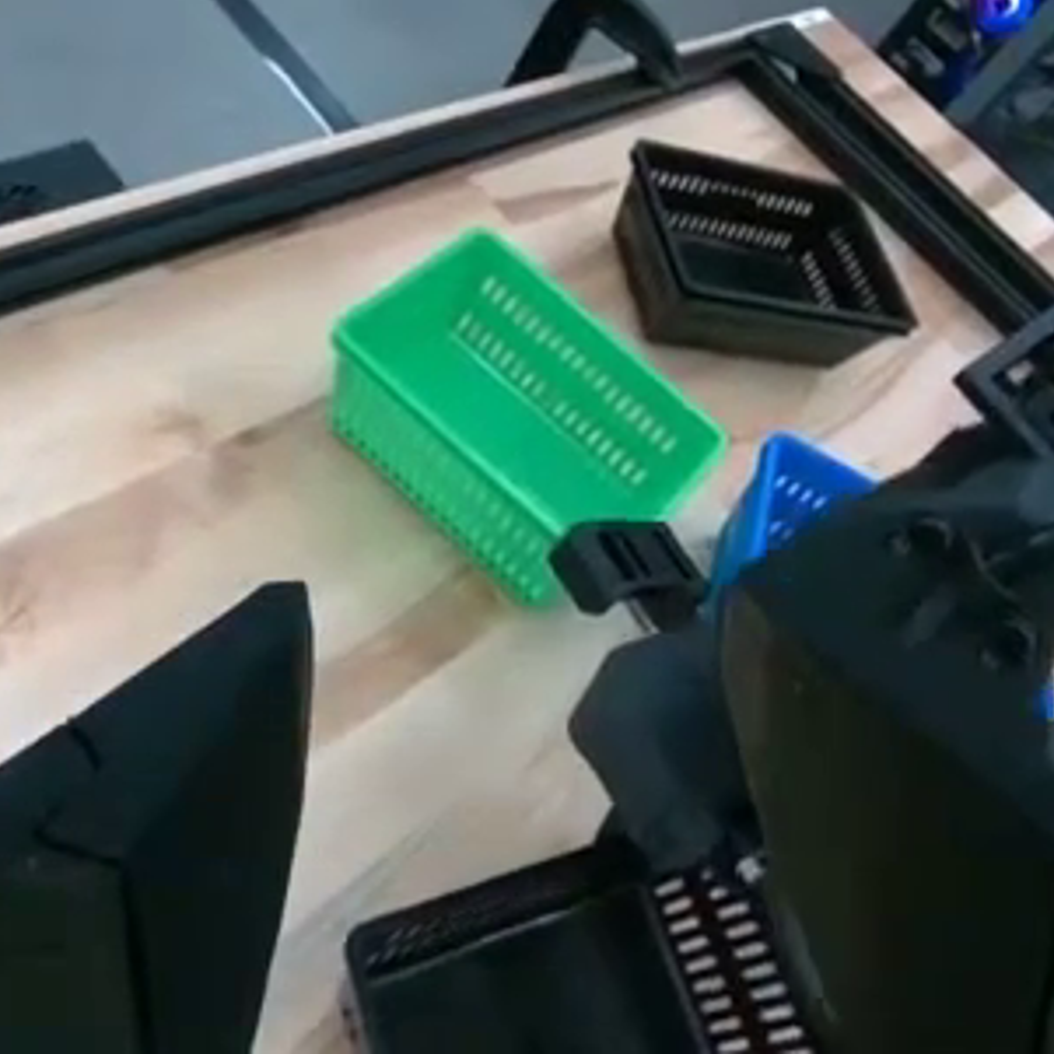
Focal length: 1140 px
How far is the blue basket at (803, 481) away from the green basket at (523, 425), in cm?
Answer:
~13.3 centimeters
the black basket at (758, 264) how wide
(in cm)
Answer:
Something like 16.9 centimeters.
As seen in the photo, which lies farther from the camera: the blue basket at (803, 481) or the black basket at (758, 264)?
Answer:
The black basket is farther.
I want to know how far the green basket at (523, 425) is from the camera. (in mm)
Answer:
About 549 millimeters.
